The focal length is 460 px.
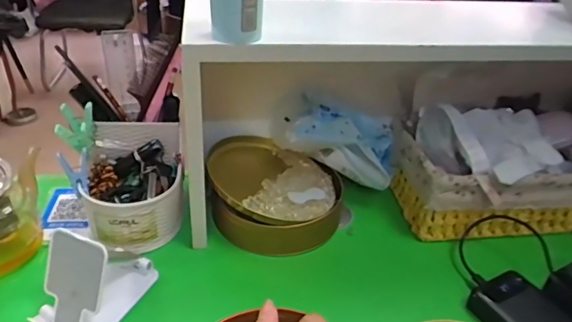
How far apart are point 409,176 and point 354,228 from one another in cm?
9.7

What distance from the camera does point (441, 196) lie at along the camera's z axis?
0.537 metres

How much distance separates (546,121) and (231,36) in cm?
45.9

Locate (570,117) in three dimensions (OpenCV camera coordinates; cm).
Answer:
(36.3, -5.5, 59.2)

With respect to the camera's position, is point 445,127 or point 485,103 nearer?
point 445,127

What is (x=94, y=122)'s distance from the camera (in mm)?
550

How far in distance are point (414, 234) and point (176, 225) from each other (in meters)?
0.295

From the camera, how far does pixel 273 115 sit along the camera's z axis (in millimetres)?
623

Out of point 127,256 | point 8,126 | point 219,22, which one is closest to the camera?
point 219,22

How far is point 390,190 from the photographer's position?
66.2cm

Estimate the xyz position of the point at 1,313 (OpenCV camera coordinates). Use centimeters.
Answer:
(-27.4, 14.6, 44.6)

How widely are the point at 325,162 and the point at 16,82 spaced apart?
215.4 cm

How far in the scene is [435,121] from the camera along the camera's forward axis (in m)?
0.580

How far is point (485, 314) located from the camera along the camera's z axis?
0.484 metres

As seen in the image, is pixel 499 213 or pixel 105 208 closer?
pixel 105 208

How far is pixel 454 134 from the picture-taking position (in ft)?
1.855

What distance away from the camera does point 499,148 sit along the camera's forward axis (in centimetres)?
59.2

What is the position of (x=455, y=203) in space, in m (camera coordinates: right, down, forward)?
(0.199, 0.050, 0.546)

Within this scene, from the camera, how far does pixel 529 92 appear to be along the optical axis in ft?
2.289

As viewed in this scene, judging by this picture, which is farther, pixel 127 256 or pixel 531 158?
pixel 531 158

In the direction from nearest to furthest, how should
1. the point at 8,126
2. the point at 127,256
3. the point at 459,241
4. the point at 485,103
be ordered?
the point at 127,256 → the point at 459,241 → the point at 485,103 → the point at 8,126

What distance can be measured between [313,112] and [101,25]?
75.44 inches

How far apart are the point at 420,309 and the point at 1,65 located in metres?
2.159
